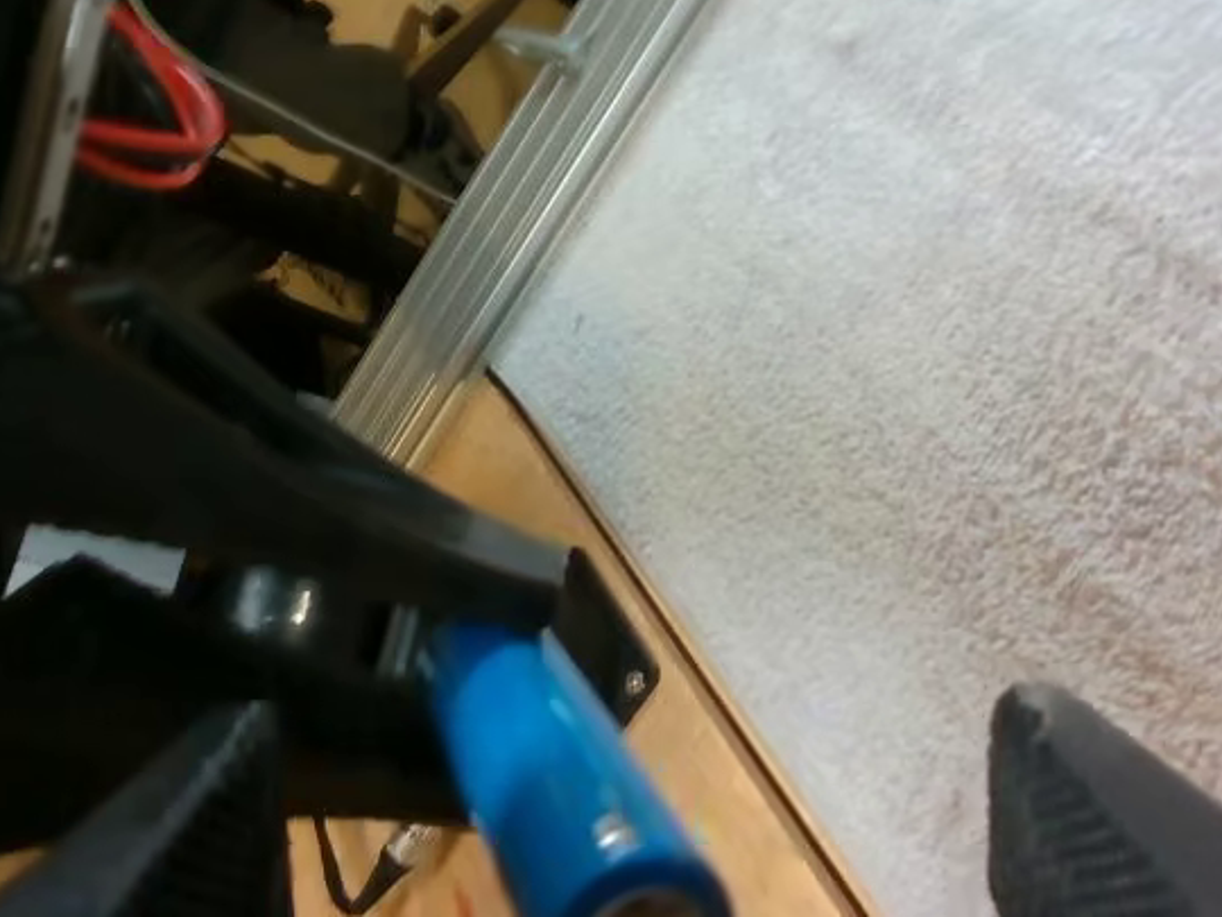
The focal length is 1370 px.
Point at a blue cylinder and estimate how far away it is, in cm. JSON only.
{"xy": [587, 843], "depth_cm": 12.6}
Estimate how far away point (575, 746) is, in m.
0.141
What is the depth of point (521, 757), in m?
0.141
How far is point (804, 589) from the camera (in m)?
0.453
